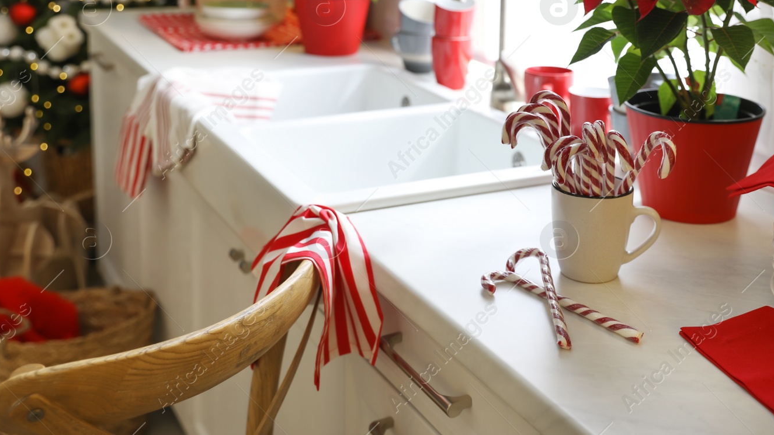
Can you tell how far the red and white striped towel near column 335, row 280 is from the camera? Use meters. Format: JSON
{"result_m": 1.39}

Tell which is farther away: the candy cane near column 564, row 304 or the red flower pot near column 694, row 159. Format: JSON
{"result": "red flower pot"}

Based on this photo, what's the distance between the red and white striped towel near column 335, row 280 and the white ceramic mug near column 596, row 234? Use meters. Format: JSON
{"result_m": 0.30}

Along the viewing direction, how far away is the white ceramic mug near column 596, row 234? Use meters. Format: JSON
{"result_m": 1.31}

